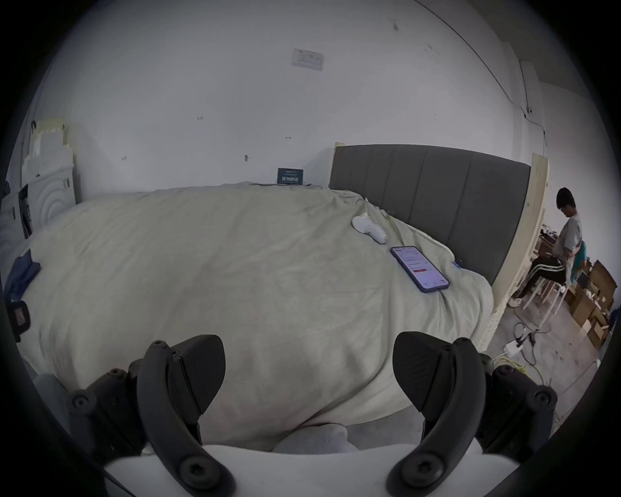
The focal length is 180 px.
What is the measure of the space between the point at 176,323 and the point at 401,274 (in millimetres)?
401

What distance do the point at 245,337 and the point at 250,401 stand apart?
0.078 meters

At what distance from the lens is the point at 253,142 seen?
3.423 ft

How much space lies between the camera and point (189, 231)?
1.311 ft

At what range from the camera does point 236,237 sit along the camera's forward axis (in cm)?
40.8

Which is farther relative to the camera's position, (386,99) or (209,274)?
(386,99)

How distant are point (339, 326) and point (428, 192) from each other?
0.461 meters

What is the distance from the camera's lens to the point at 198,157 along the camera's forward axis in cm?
97.1

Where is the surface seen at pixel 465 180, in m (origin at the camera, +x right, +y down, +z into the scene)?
(0.381, -0.170, 0.326)

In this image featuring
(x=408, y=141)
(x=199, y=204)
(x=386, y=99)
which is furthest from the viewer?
(x=408, y=141)

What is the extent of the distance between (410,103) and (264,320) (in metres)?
1.883

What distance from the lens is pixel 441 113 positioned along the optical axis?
3.936ft

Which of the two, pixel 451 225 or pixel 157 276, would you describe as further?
pixel 451 225

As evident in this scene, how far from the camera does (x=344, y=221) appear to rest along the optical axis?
544mm

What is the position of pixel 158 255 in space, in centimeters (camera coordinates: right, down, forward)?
(-31.8, 1.3, 30.0)

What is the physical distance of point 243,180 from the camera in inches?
44.74

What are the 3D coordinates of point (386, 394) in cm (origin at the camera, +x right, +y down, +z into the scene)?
(8.4, 16.2, 15.1)

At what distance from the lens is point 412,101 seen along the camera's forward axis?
1110 mm

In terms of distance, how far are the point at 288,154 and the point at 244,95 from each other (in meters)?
0.526

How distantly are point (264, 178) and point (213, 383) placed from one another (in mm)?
1264

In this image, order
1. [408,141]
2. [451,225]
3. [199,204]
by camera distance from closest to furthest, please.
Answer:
[451,225] < [199,204] < [408,141]

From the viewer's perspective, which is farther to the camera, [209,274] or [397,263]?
[397,263]

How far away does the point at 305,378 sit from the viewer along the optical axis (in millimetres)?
165
